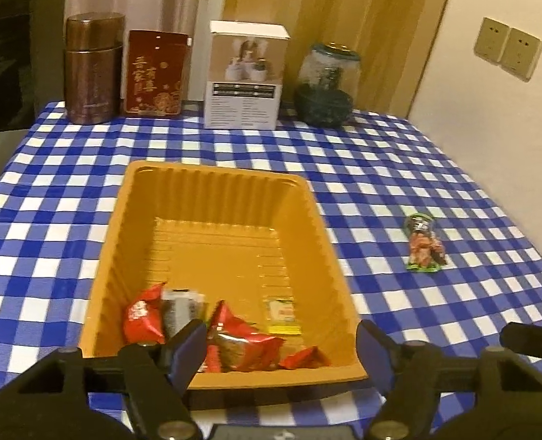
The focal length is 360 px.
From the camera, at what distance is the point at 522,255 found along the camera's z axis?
1.656 feet

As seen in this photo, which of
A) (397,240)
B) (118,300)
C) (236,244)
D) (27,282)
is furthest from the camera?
(397,240)

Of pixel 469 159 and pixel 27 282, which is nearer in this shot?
pixel 27 282

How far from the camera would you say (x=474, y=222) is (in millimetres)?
556

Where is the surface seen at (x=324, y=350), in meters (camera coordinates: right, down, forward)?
(0.046, 0.114, 0.301)

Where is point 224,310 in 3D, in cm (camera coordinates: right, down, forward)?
(-3.9, 7.5, 29.5)

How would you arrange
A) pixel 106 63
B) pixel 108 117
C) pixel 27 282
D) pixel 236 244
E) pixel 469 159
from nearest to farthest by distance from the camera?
1. pixel 27 282
2. pixel 236 244
3. pixel 106 63
4. pixel 108 117
5. pixel 469 159

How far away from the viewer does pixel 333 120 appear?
0.719 m

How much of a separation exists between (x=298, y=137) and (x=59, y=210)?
0.441 m

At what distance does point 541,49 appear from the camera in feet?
1.556

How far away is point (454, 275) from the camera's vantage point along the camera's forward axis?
44.1 cm

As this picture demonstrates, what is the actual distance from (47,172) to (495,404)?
0.561 meters

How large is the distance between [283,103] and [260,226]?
43.3 centimetres

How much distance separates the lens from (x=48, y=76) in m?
0.761

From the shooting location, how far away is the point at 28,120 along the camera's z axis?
28.23 inches

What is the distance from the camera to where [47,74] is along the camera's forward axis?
749 mm

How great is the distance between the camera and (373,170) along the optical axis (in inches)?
24.69

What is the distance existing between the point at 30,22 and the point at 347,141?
74.3 centimetres

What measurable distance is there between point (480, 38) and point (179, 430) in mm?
848

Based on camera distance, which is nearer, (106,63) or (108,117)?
(106,63)

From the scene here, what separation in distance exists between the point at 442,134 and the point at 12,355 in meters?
0.887

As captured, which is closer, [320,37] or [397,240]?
[397,240]

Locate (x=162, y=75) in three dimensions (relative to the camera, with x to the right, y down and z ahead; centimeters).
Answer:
(-19.5, -25.9, 59.7)
